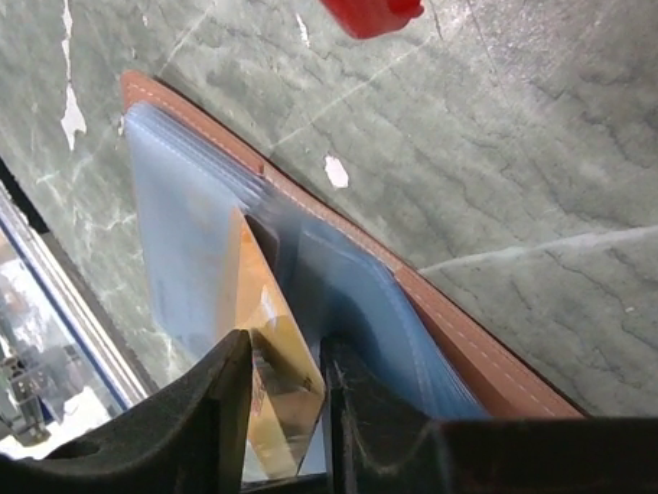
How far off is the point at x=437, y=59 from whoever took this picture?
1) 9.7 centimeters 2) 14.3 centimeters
1)
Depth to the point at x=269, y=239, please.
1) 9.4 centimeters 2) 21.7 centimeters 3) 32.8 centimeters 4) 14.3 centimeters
4)
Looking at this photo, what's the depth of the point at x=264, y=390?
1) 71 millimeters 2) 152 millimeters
2)
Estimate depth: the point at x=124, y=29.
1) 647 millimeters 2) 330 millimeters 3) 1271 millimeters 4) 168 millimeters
4)
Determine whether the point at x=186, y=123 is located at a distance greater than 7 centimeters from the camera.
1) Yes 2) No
1)
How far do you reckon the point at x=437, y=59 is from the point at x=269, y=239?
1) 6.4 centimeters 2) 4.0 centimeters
1)
